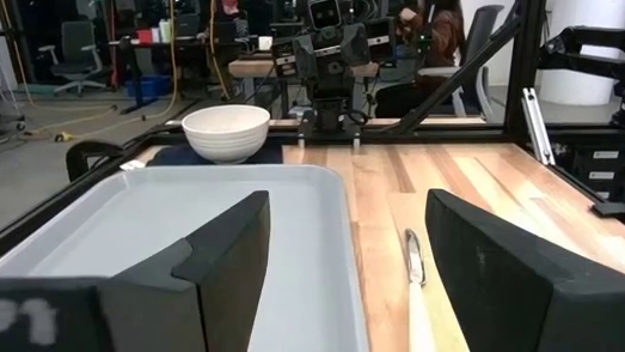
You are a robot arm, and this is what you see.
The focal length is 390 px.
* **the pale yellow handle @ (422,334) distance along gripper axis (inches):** 5
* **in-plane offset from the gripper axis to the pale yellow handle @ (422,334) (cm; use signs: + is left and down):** [-7, 19]
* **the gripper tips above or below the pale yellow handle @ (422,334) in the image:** above
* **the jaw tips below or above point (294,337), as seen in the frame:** above
